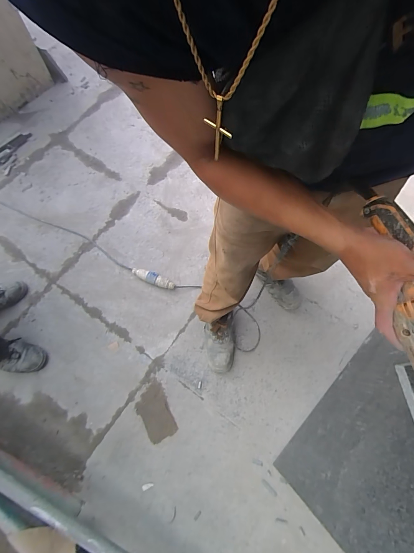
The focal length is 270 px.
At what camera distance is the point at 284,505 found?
2.945ft

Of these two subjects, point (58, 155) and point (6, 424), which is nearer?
point (6, 424)

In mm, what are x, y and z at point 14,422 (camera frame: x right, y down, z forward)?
(-722, 544, 1006)

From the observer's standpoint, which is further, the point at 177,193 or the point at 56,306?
the point at 177,193

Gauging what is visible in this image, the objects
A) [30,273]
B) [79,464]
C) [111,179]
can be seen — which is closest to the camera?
[79,464]

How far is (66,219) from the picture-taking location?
1255 millimetres

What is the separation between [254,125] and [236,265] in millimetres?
404

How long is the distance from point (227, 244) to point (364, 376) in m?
0.718

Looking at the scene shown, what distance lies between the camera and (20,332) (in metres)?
1.107

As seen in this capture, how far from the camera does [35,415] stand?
1.029 meters

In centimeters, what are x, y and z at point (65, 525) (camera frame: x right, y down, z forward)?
(-39.2, 69.1, 74.6)

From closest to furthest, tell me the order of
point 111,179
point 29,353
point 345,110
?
1. point 345,110
2. point 29,353
3. point 111,179

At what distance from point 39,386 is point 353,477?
1.100 meters

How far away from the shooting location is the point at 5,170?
130.0cm

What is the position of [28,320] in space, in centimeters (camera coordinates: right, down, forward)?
(-75.5, 18.5, 113.7)

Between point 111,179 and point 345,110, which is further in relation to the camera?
point 111,179

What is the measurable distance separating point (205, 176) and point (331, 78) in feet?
0.629

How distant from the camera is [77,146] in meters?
1.397

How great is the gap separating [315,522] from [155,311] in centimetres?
91.2

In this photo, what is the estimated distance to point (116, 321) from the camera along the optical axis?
1131 millimetres

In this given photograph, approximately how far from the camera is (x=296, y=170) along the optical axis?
0.307 meters

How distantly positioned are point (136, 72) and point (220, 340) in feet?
3.014

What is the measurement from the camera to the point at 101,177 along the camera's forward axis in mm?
1356
